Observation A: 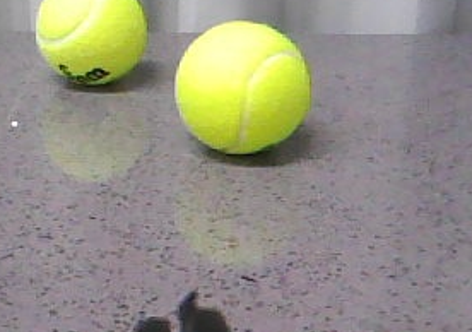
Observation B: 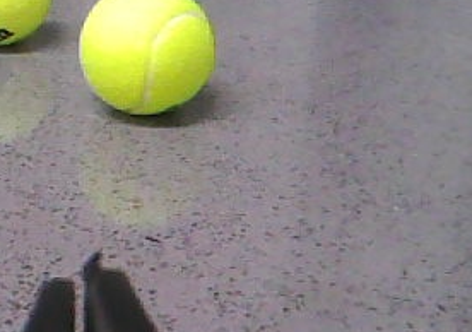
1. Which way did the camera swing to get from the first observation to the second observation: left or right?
right
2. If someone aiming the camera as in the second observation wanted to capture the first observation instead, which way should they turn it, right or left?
left
